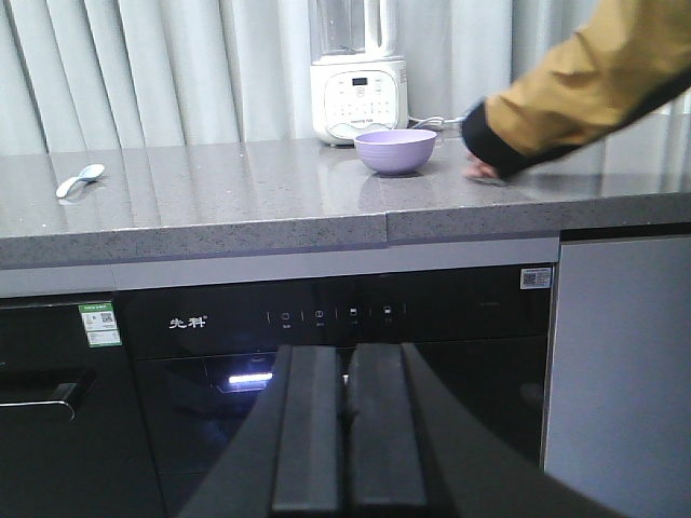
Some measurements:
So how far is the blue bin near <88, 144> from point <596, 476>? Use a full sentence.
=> I don't see any blue bin in this image.
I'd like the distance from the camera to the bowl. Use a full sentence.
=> The range from the camera to the bowl is 0.816 metres.
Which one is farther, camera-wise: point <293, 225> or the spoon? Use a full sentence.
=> Comparing the spoon and point <293, 225>, the more distant object is the spoon.
